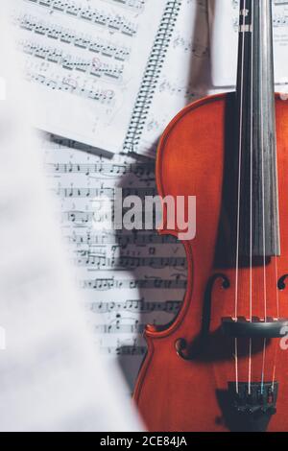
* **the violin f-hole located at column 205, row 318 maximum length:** 0.08 m
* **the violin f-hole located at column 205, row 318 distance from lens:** 0.65 m
